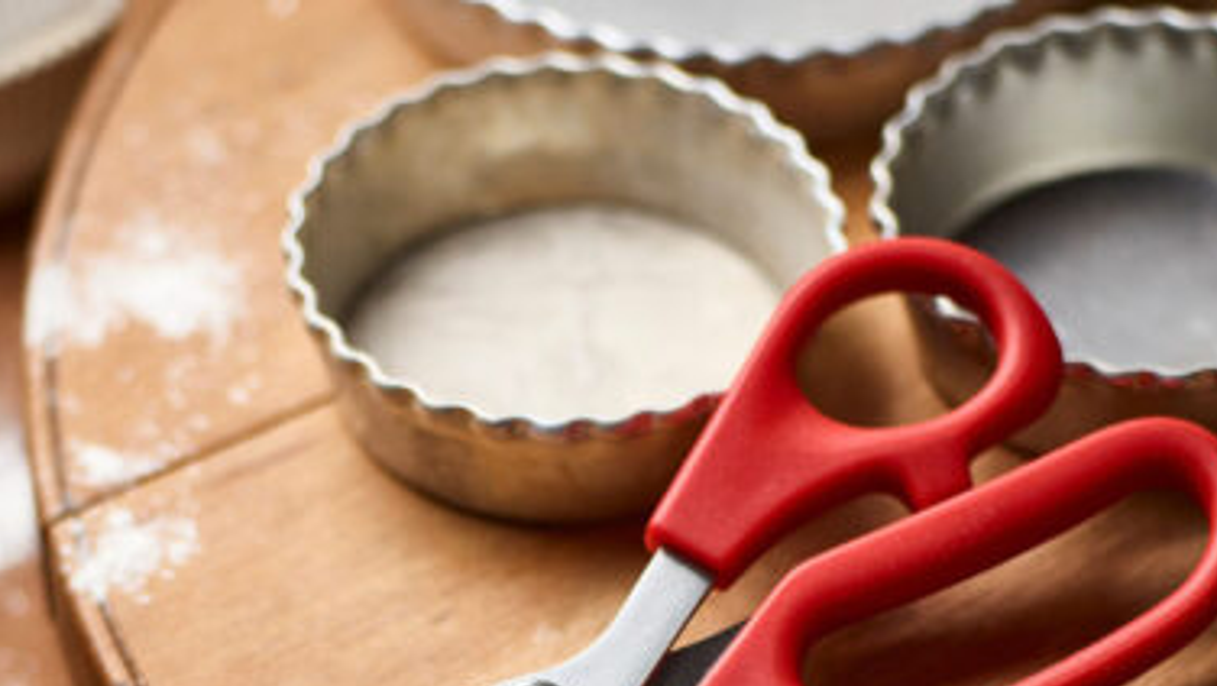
In this image, is the metal tart tin rim @ 529,69 narrower than 0.2m?
Answer:
Yep.
Not the length, the width: how wide is the shallow metal tin @ 525,173 in meters? Leave out the unit.
Answer:
0.093
From the camera, how far is the red scissor handle @ 946,558 in meters? Leave out the unit.
Answer:
0.482
